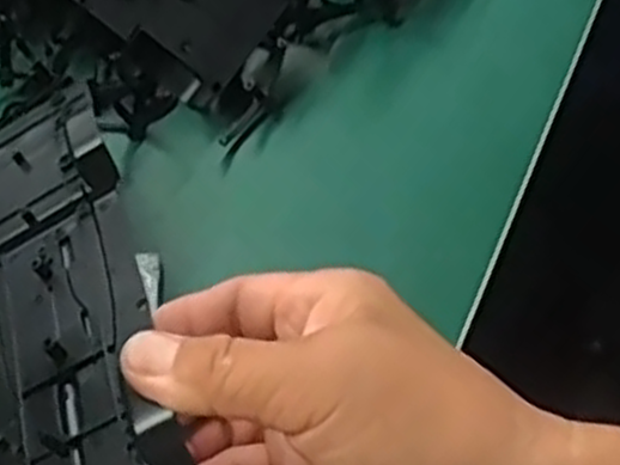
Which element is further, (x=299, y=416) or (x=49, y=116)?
(x=49, y=116)

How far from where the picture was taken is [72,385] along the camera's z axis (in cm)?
30.5

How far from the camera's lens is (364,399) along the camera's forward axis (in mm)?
240

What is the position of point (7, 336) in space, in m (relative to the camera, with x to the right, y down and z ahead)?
(-0.107, 0.037, 0.329)

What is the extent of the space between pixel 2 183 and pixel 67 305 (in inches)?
2.95

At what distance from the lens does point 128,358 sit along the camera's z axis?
26.2 cm

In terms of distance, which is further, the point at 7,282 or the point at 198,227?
the point at 198,227

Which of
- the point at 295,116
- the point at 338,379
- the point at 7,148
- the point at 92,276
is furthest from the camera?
the point at 295,116

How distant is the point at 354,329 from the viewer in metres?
0.251

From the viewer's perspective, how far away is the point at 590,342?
3.958ft

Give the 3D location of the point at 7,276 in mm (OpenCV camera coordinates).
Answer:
(-113, 16, 348)

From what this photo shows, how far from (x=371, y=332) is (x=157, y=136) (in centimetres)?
21.5

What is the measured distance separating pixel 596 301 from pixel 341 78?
2.679 feet

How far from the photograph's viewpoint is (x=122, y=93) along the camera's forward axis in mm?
435

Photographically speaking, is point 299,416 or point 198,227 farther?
point 198,227

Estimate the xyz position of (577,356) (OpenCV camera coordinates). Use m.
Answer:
(0.336, 0.157, 1.215)

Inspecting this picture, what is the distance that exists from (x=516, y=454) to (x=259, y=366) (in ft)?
0.225

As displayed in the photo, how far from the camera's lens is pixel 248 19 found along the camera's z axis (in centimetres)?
42.3

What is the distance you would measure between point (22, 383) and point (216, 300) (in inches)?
2.86

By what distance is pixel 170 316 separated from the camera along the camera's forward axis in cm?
30.8

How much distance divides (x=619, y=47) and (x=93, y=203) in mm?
824

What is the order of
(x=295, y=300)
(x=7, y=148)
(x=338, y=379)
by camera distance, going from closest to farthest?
(x=338, y=379) < (x=295, y=300) < (x=7, y=148)

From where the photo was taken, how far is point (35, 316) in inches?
13.01
